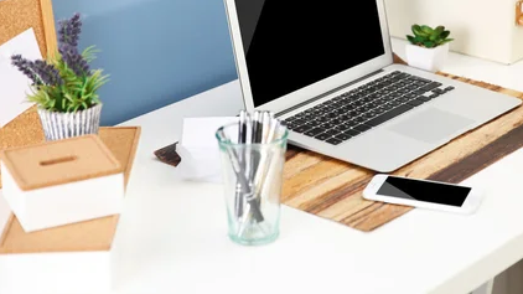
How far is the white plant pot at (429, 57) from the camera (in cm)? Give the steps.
Edge pixels: (405, 56), (447, 57)
True span ≈ 6.7 cm
Span in the image = √((447 − 405)² + (57 − 56)²) = 42 px
Focal length ≈ 970 px
Depth = focal length × true span ÷ span in the image = 970 × 6.7 ÷ 42 = 154.7 cm
